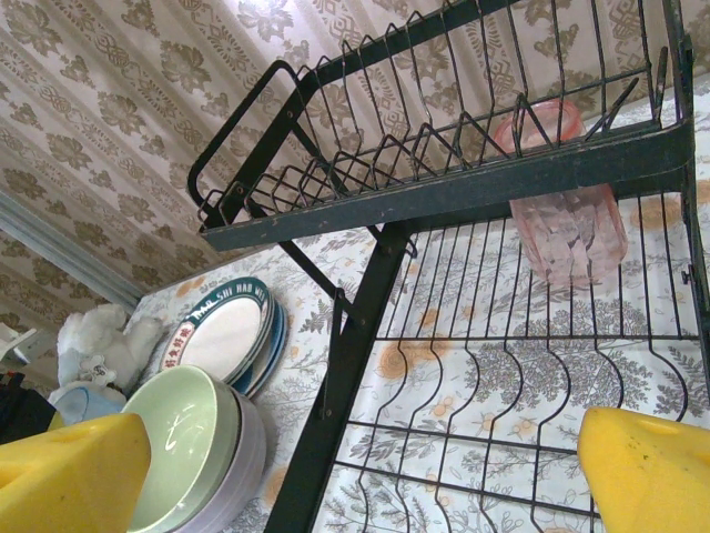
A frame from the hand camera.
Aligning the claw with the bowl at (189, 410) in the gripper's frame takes 18.5 cm left and 27.3 cm down.
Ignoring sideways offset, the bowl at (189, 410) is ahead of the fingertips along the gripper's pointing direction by 29.5 cm.
